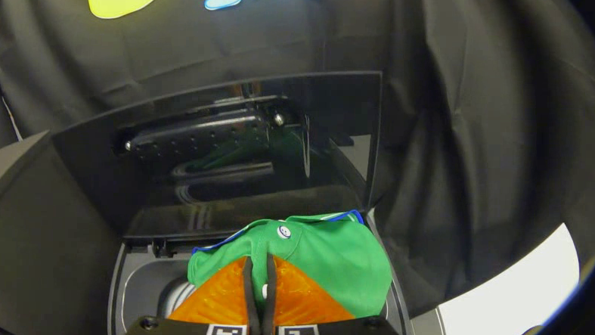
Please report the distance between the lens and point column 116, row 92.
24.0 in
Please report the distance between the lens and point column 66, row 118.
22.4 in
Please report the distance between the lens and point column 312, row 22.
25.1 in
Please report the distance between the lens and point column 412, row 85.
31.9 in
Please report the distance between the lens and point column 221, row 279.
4.3 in
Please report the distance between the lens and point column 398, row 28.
27.2 in
